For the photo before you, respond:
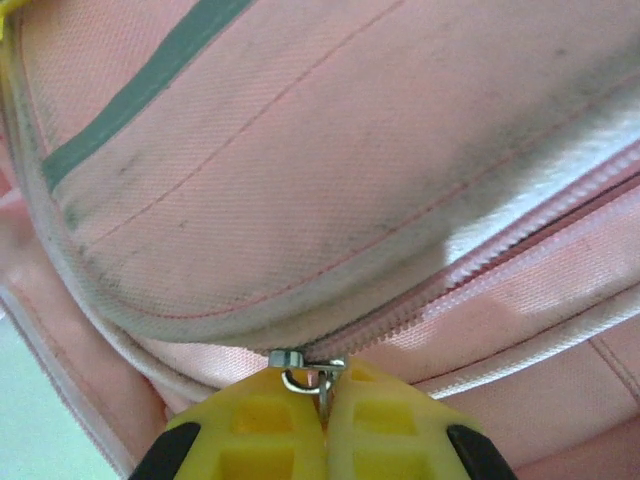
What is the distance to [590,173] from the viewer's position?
0.224 feet

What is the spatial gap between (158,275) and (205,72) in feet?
0.152

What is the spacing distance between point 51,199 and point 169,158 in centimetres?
3.8

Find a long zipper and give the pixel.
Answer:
[470,275]

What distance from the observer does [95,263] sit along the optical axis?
0.094m

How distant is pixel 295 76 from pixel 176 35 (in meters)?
0.031

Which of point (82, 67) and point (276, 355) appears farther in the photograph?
point (82, 67)

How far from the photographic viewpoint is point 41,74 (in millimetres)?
101

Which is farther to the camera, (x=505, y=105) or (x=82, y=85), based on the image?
(x=82, y=85)

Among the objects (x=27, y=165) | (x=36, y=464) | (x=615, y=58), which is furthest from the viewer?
(x=36, y=464)

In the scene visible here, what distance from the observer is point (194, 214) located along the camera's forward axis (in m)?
0.086

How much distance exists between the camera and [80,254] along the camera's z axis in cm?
9.6

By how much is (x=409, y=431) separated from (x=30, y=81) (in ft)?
0.401

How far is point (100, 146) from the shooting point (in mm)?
97

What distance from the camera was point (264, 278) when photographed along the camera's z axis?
0.265 ft

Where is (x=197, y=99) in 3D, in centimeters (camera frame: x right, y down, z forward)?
(-2.7, -3.1, 8.7)

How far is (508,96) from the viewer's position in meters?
0.069

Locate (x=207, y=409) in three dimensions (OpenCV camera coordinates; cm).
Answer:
(-1.9, 3.0, 6.8)
